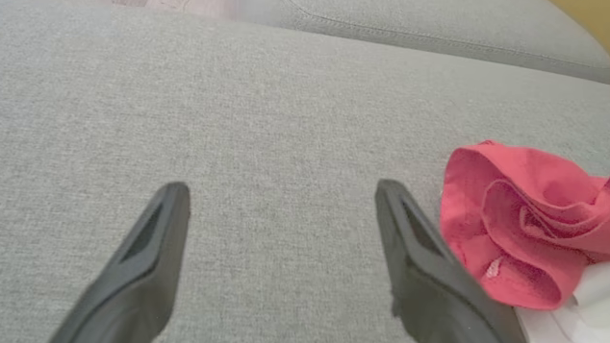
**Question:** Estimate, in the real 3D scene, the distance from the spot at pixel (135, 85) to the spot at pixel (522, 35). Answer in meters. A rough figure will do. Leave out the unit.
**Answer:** 0.59

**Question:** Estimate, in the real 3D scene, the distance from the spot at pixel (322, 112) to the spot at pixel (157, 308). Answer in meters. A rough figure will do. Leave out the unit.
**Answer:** 0.25

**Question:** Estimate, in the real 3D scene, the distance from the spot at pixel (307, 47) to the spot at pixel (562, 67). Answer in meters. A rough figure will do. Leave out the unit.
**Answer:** 0.47

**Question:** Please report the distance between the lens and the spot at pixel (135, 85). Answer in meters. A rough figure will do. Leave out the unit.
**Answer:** 0.30

